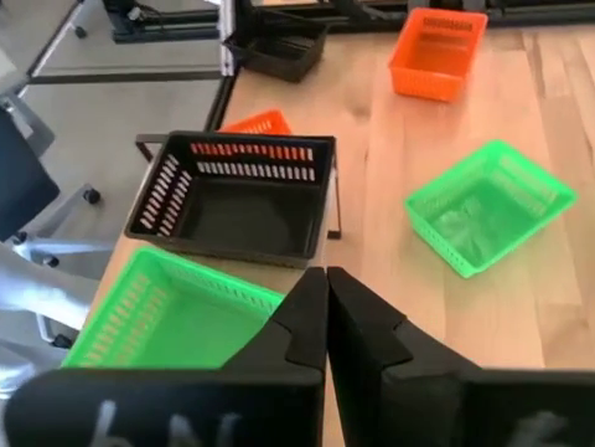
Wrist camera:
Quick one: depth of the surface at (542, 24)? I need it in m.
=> Around 0.677 meters.
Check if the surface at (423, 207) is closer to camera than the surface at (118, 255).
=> Nope.
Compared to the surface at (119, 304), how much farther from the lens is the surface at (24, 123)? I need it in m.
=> Around 0.884 meters.
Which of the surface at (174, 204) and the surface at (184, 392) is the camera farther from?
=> The surface at (174, 204).
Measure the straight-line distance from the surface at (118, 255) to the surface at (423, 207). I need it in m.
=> Around 0.353 meters.
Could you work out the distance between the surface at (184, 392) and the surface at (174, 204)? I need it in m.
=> Around 0.360 meters.
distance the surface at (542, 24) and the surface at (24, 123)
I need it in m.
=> Around 1.345 meters.
